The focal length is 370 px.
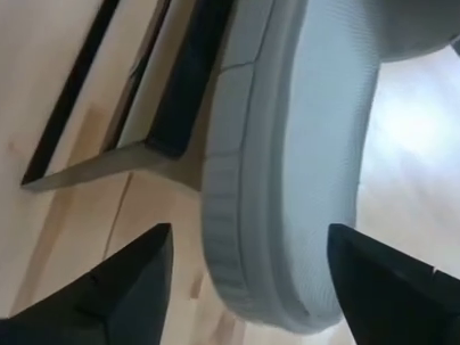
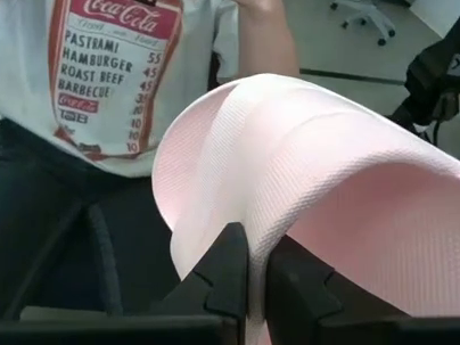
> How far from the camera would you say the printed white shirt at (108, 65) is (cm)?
57.2 cm
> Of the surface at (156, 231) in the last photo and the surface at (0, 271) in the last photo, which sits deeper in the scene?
The surface at (156, 231) in the last photo
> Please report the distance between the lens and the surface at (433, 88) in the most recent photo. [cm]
55.1 cm
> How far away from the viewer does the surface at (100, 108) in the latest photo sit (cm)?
61.2 cm
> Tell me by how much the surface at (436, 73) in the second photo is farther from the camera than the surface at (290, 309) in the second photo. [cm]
46.0 cm
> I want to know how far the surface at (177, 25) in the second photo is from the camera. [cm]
56.0 cm
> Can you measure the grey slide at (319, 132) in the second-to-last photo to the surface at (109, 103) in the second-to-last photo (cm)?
19.9 cm
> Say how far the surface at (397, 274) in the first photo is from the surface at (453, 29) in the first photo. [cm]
12.0 cm
